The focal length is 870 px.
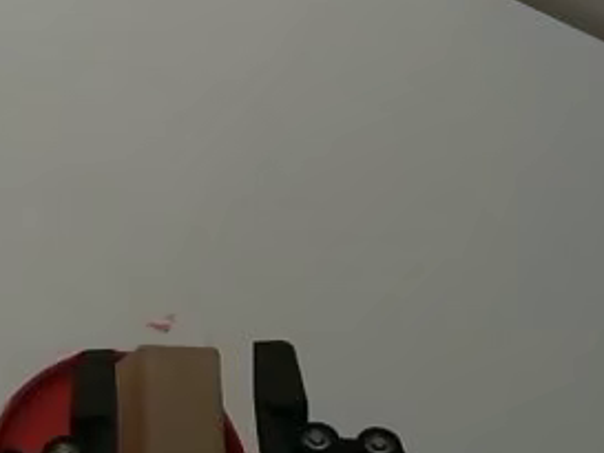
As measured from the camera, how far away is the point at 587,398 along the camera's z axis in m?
0.295

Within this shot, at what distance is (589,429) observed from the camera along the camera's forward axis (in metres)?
0.291

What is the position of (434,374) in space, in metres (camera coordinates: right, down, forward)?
(0.039, 0.045, 0.279)

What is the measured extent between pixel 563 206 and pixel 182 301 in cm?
15.0

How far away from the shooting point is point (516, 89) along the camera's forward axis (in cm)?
35.6

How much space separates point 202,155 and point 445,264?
0.088m

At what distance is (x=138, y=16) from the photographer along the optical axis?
0.990 feet

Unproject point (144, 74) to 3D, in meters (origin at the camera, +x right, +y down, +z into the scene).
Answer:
(-0.054, -0.052, 0.292)

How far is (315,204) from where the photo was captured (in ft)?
0.965

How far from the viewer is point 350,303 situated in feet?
0.917

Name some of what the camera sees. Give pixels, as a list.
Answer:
- stamp (171, 445)

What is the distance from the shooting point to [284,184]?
29.3 cm

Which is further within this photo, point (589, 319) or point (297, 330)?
point (589, 319)

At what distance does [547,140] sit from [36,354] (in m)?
0.211

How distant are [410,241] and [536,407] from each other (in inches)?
2.49

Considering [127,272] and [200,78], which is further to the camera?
[200,78]

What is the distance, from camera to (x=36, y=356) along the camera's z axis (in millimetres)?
236

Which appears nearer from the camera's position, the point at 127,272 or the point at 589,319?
the point at 127,272
